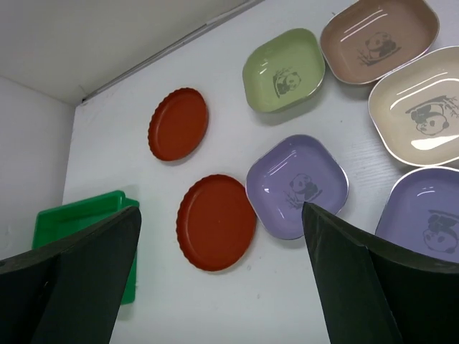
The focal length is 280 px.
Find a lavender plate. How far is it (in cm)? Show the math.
Pixel: (298, 172)
Edge pixels: (256, 212), (334, 160)
Apparent size = √((334 - 256)² + (212 - 160)²) = 94 px
Real size ≈ 14.3 cm
Depth = focal length × real size / apparent size = 280 × 14.3 / 94 = 42.6 cm
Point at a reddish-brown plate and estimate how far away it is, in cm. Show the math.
Pixel: (216, 218)
Edge pixels: (197, 182), (231, 264)
Apparent size = √((231 - 197)² + (264 - 182)²) = 89 px
Real size ≈ 17.0 cm
Depth = focal length × real size / apparent size = 280 × 17.0 / 89 = 53.5 cm
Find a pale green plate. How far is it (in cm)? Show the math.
Pixel: (284, 71)
Edge pixels: (245, 88), (321, 54)
Apparent size = √((321 - 245)² + (88 - 54)²) = 83 px
Real size ≈ 14.2 cm
Depth = focal length × real size / apparent size = 280 × 14.2 / 83 = 47.9 cm
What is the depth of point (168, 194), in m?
0.61
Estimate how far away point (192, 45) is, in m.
0.69
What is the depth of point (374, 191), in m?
0.39
